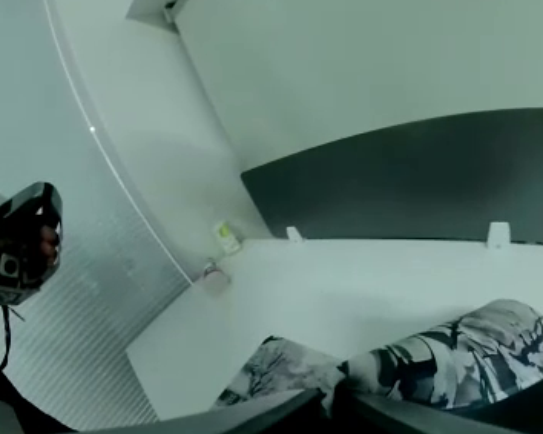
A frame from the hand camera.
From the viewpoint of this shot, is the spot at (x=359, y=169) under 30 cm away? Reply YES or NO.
NO
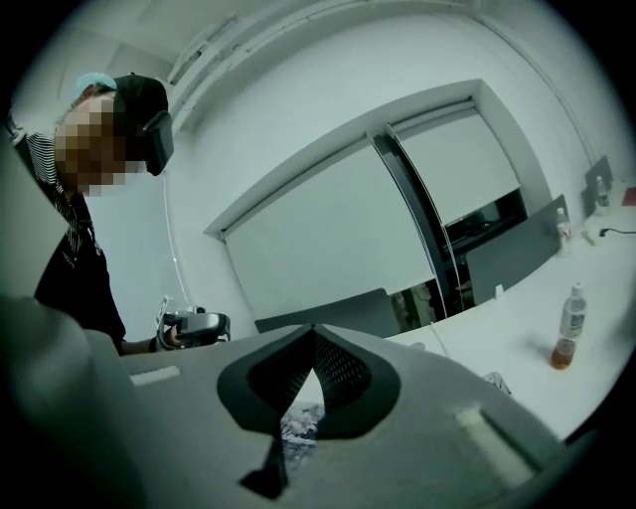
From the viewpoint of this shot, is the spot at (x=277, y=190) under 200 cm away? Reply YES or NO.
YES
